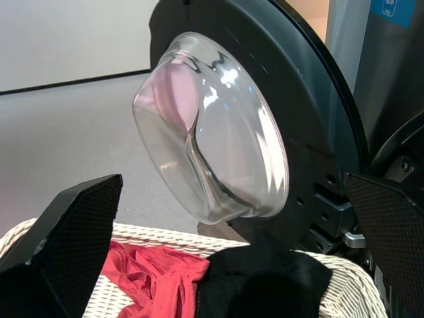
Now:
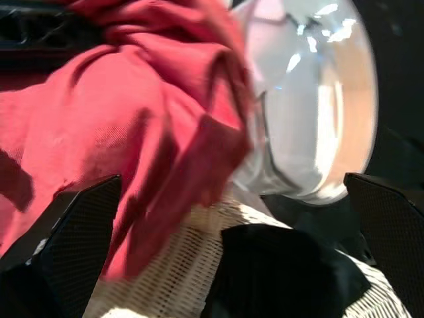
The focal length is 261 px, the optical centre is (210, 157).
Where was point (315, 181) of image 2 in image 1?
[261, 197]
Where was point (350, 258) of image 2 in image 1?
[308, 253]
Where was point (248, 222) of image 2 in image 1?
[214, 251]
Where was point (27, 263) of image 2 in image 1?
on the gripper
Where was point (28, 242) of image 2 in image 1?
on the gripper
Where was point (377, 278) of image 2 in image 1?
[335, 263]
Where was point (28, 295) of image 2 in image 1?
on the gripper
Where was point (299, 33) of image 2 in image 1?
[203, 85]
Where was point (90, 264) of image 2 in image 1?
on the gripper
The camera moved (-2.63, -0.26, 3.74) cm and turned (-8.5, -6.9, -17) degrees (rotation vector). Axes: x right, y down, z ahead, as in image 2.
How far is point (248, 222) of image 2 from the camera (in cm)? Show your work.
Same point in image 1: (214, 251)
Lens distortion: small
Without the rotation = (214, 251) rotated by (8.5, 6.9, 17) degrees = (223, 212)
Shift in x = 223 - 248 = -25 px
Pixels from centre = 223 - 210 = 13 px
Depth = (focal length · move right - pixels from centre · move ahead) / shift = (261 · (-2.63) - 13 · 3.74) / (-25) = (-686.43 - 48.62) / (-25) = -735.05 / (-25) = 29.4 cm
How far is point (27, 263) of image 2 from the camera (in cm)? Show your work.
Same point in image 1: it moves with the camera, so can't triangulate
Depth ≈ 5.6 cm
